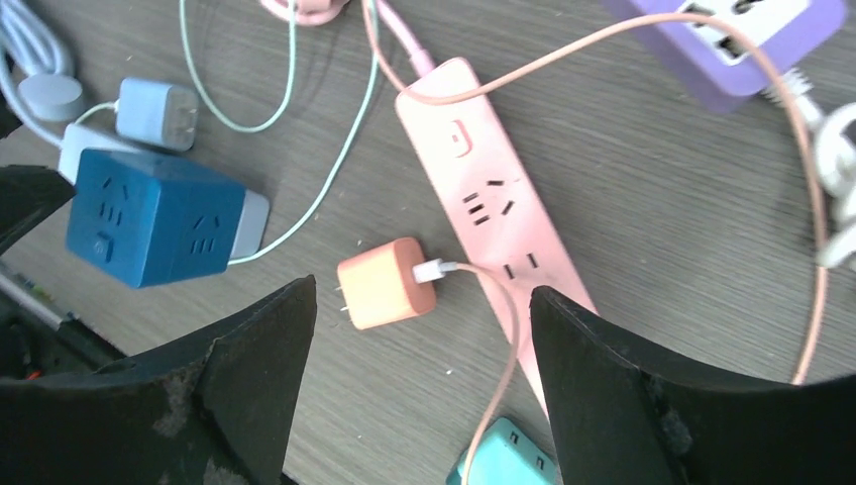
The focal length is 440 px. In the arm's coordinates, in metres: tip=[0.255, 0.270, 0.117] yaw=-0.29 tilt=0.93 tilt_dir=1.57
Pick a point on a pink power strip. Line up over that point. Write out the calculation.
Pink power strip: at (458, 138)
Going straight down, the gripper lands at: (476, 276)
Offset right in the picture ≈ -0.009 m
Offset up in the picture ≈ 0.069 m
Picture right, in the arm's axes = (cos(yaw), sin(yaw)) = (cos(-0.29), sin(-0.29)) = (0.958, -0.286)
Picture up, in the arm's axes = (-sin(yaw), cos(yaw)) = (0.286, 0.958)
Move = offset right × picture right + offset up × picture up = -0.009 × (0.958, -0.286) + 0.069 × (0.286, 0.958) = (0.011, 0.069) m
Goal = tip + move = (0.255, 0.270) + (0.011, 0.069) = (0.266, 0.339) m
Distance to move = √(0.011² + 0.069²) = 0.070 m
Lined up before moving (within 0.02 m)? 0.070 ≥ 0.02, so no
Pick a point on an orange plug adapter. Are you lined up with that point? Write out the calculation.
Orange plug adapter: at (388, 298)
Going straight down, the gripper lands at: (476, 276)
Offset right in the picture ≈ -0.047 m
Offset up in the picture ≈ -0.013 m
Picture right, in the arm's axes = (cos(yaw), sin(yaw)) = (cos(-0.29), sin(-0.29)) = (0.958, -0.286)
Picture up, in the arm's axes = (-sin(yaw), cos(yaw)) = (0.286, 0.958)
Move = offset right × picture right + offset up × picture up = -0.047 × (0.958, -0.286) + (-0.013) × (0.286, 0.958) = (-0.049, 0.001) m
Goal = tip + move = (0.255, 0.270) + (-0.049, 0.001) = (0.206, 0.271) m
Distance to move = √((-0.049)² + 0.001²) = 0.049 m
Lined up (within 0.02 m)? 0.049 ≥ 0.02, so no
